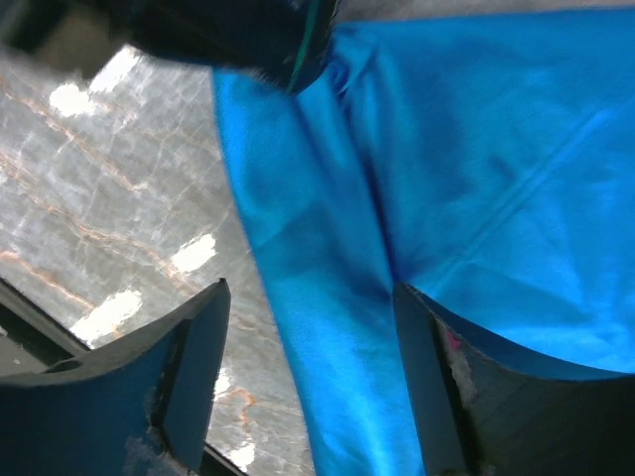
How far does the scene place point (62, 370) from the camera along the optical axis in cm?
7.1

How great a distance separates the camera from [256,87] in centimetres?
13.3

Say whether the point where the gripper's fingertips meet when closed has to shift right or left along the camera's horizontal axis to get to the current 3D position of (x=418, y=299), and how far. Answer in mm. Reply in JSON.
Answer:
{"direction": "right", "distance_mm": 34}

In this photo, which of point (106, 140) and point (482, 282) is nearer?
point (106, 140)

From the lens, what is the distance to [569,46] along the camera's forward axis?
13.2 centimetres

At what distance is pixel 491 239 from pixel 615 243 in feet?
0.201

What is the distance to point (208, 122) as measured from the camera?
14.5 centimetres

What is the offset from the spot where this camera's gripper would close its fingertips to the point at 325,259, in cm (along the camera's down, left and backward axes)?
(-1.3, -0.6, -0.5)

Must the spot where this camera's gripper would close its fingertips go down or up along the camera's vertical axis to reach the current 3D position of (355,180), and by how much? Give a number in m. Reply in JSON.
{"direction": "up", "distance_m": 0.043}

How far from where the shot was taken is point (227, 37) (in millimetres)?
92

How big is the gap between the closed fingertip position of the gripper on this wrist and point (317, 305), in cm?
1.3

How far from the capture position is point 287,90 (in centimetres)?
12.7

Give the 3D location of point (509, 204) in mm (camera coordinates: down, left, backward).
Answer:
(-14, -80, -159)

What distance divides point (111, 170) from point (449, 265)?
14.3 cm

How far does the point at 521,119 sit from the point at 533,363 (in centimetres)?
10.3

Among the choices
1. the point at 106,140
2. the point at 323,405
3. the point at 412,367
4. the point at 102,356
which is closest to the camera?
the point at 102,356

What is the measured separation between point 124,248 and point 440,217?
0.434ft

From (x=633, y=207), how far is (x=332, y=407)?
0.526ft

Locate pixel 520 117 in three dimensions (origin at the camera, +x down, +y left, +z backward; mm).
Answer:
(-45, -76, -142)

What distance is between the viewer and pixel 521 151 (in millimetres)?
148

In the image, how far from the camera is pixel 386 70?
133 mm

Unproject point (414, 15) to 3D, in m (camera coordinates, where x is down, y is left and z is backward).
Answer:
(-0.078, -0.034, -0.134)

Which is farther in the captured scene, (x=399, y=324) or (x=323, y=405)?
(x=323, y=405)

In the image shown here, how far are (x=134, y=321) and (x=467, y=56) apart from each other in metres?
0.178

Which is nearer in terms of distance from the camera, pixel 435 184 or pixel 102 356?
pixel 102 356

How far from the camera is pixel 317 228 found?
0.151m

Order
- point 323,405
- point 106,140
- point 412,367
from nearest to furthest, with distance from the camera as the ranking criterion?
point 412,367
point 106,140
point 323,405
